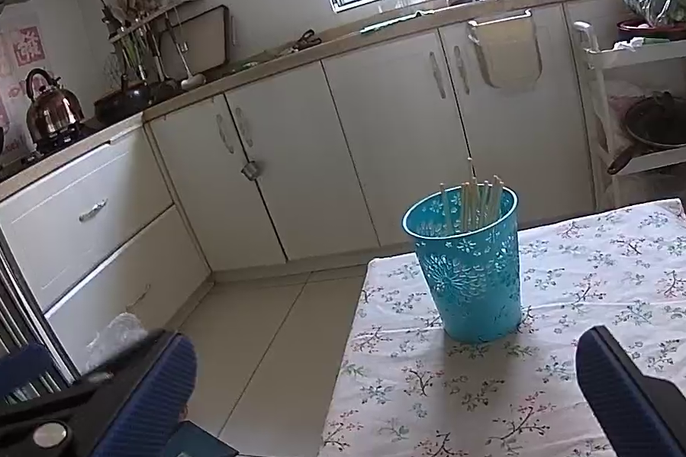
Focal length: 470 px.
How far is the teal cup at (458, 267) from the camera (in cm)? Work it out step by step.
True size ≈ 11.1 cm
Endpoints: (422, 270), (518, 264)
Apparent size = sqrt((518 - 422)^2 + (270 - 264)^2) = 96 px
Distance from the camera = focal length * true size / apparent size = 470 * 11.1 / 96 = 54.3 cm
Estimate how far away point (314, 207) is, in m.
1.625
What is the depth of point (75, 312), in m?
1.148
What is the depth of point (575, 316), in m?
0.538
